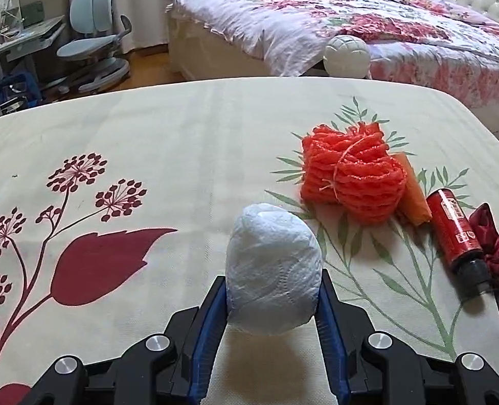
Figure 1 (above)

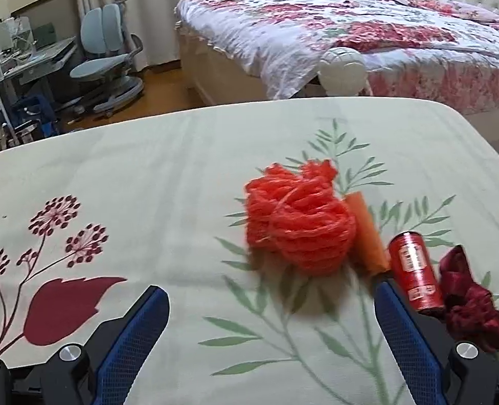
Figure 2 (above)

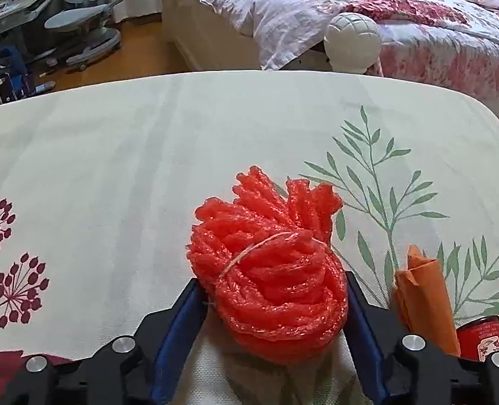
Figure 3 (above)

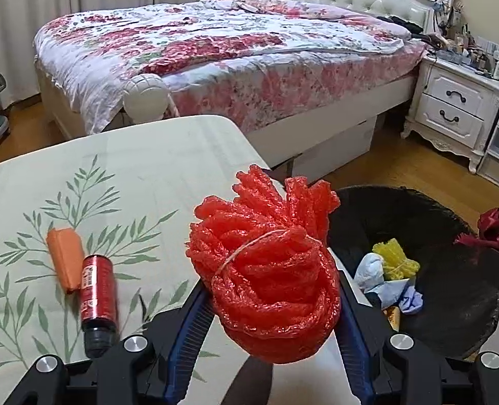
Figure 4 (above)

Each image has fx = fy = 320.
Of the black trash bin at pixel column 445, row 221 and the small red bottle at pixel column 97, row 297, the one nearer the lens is the small red bottle.
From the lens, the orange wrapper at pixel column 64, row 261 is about 190 mm away.
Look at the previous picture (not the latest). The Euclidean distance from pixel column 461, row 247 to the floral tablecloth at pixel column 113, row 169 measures 213 mm.
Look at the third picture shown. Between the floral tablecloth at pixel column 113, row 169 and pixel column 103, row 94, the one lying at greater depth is pixel column 103, row 94.
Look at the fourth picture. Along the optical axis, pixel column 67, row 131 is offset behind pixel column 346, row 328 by 1440 mm.
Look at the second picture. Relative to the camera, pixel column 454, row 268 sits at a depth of 147 mm.
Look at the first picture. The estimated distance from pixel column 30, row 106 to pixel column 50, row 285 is 1725 mm.
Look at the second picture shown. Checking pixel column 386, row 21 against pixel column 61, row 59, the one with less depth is pixel column 386, row 21.
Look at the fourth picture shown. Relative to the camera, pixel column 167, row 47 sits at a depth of 692 mm.
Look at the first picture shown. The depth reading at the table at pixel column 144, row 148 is 257 mm.
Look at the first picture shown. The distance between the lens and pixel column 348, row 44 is 501 mm.
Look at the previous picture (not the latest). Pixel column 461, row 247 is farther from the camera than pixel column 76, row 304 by 21 mm.
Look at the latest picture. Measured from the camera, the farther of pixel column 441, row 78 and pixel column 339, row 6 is pixel column 339, row 6.
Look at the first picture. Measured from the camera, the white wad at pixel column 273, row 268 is 101 mm away.
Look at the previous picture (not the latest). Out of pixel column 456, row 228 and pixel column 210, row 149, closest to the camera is pixel column 456, row 228.
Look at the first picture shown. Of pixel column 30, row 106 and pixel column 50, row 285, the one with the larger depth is pixel column 30, row 106.
